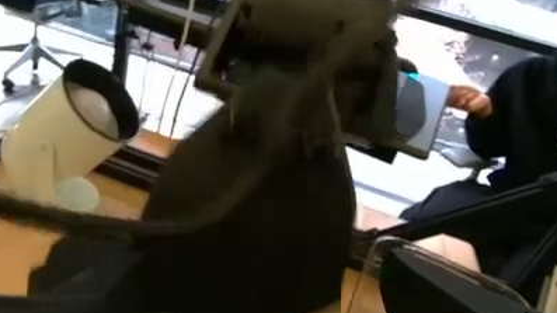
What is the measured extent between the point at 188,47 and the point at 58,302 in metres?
0.967

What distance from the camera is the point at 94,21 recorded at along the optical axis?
315.7cm

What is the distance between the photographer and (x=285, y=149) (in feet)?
0.430

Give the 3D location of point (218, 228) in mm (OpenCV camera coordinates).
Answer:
(-18, 21, 129)

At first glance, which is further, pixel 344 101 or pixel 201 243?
pixel 344 101

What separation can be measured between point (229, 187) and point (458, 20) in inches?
130.10

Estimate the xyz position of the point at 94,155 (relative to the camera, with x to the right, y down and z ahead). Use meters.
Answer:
(-0.211, -0.002, 0.501)

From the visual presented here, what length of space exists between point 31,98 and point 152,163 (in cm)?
219.1

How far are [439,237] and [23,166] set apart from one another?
637mm

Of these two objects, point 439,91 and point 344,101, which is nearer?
point 344,101

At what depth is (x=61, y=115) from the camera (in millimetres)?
462

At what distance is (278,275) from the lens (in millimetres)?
132

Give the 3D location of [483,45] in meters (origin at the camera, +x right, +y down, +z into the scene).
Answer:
(1.302, -0.705, 3.149)

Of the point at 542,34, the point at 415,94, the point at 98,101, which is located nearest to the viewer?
the point at 98,101

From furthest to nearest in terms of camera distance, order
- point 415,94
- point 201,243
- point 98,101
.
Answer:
point 415,94, point 98,101, point 201,243

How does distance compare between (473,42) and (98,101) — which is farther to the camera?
(473,42)

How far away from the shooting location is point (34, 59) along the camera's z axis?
106.31 inches

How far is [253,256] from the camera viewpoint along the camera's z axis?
0.131 metres

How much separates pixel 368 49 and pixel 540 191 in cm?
43.2

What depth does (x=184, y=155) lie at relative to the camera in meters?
0.138

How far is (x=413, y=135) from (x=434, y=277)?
34.42 inches

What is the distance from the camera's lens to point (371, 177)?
2768mm

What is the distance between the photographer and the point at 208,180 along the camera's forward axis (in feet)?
0.438
